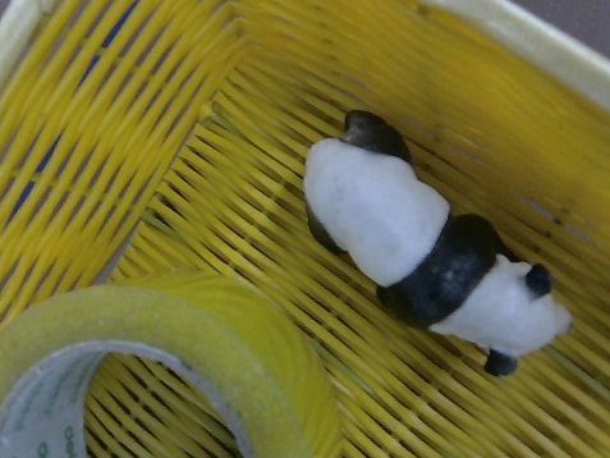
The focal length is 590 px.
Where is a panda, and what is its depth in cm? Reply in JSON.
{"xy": [446, 275], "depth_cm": 14.3}
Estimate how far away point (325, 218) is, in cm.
16.0
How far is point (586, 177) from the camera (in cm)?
14.5
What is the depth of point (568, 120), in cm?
13.0
